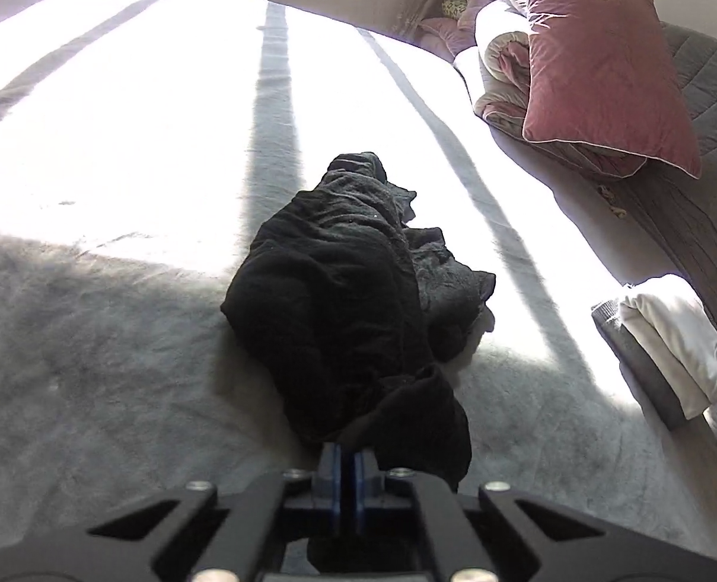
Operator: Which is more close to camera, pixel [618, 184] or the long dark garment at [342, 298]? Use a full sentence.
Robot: In the comparison between pixel [618, 184] and the long dark garment at [342, 298], the closer to the camera is the long dark garment at [342, 298].
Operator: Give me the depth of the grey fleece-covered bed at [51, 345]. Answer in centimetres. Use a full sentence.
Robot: In this image, the depth of the grey fleece-covered bed at [51, 345] is roughly 20.8 centimetres.
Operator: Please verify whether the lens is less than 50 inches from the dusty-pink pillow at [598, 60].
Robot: Yes.
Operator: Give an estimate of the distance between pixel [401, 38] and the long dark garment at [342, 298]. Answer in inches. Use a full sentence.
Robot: The actual distance between pixel [401, 38] and the long dark garment at [342, 298] is close to 89.0 inches.
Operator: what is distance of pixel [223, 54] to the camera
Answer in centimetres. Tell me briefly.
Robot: The distance from the camera to pixel [223, 54] is 66.1 centimetres.
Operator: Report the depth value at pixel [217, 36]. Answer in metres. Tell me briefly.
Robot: Pixel [217, 36] lies at roughly 0.735 metres from the camera.
